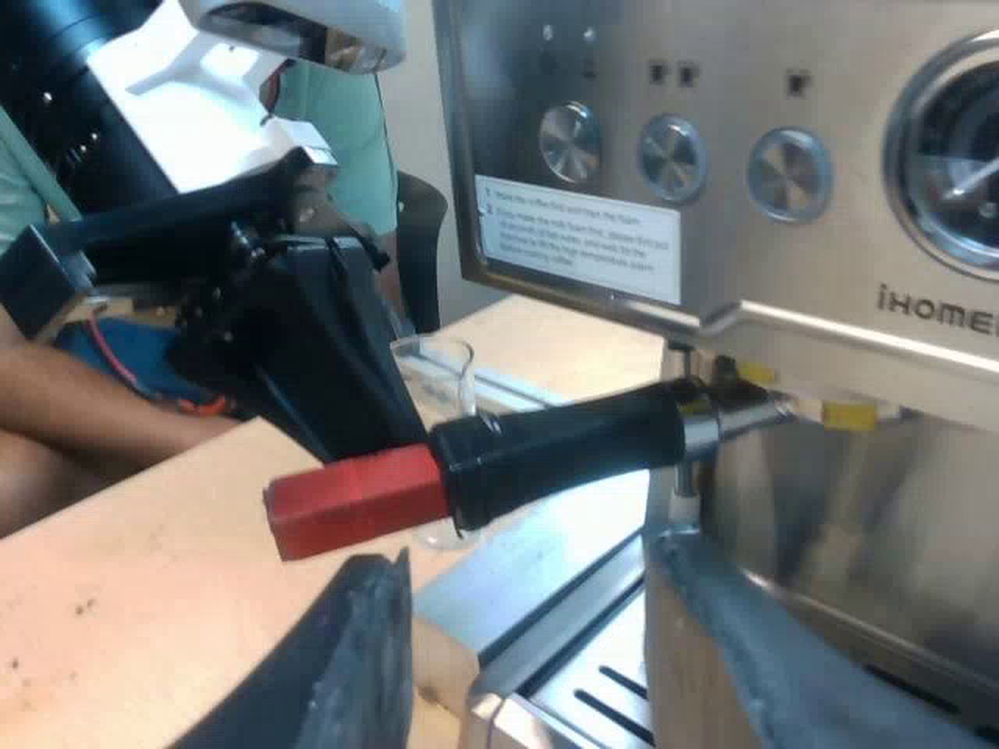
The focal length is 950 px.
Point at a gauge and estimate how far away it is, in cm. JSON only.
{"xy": [945, 125], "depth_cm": 18.5}
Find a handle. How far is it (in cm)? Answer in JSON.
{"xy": [508, 461], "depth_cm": 26.5}
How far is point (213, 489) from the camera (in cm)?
61.1
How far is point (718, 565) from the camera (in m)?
0.12
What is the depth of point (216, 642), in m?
0.49
